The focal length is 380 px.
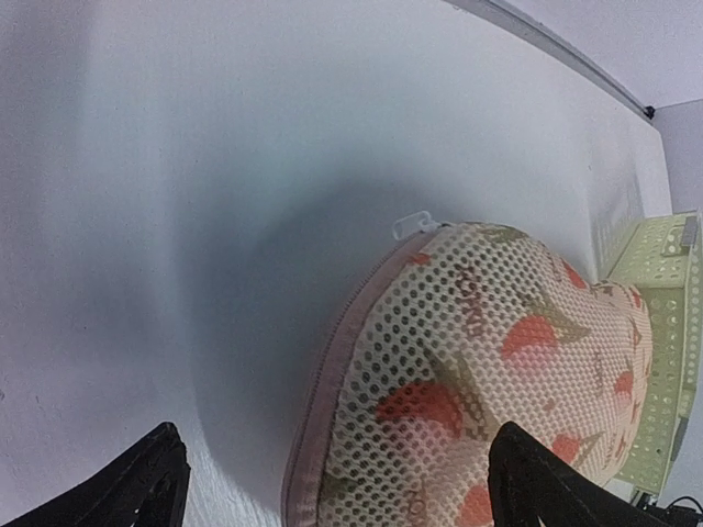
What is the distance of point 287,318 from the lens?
13.4 centimetres

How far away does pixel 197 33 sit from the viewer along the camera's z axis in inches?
4.60

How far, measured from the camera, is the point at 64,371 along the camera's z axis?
93mm

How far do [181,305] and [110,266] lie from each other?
2.7cm

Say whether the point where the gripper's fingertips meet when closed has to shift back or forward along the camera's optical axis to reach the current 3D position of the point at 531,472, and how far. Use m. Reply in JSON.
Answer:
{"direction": "back", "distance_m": 0.022}

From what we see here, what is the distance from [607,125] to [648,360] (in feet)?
0.881

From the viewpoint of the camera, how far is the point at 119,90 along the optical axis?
0.340ft

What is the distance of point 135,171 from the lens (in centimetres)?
10.8

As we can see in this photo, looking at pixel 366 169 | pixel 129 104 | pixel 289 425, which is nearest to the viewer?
pixel 129 104

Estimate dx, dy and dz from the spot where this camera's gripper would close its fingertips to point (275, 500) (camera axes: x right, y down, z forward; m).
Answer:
(-0.026, 0.045, 0.035)

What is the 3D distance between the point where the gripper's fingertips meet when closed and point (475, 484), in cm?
4.4

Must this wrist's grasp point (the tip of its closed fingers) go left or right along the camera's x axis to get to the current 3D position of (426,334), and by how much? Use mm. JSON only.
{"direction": "right", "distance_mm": 23}

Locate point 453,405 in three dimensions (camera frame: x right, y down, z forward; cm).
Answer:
(3.0, 4.1, 9.5)

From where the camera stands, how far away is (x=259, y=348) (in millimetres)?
129

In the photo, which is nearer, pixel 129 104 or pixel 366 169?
pixel 129 104

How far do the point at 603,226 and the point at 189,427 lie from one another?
356 mm

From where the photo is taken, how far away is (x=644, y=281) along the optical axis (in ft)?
0.800

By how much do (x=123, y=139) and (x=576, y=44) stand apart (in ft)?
1.398

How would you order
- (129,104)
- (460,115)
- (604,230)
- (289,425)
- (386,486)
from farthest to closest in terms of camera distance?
(604,230) → (460,115) → (289,425) → (129,104) → (386,486)

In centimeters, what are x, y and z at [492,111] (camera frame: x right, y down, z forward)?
(9.0, -8.8, 20.3)

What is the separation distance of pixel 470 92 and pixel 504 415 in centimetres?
17.2

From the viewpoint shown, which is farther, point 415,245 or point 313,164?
point 313,164

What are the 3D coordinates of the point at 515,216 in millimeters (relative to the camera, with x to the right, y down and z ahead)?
(104, -25, 209)

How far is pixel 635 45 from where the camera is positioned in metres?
0.297

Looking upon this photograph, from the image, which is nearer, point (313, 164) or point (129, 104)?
point (129, 104)

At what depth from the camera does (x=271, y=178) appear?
0.133 m

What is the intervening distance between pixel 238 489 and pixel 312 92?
0.159 metres
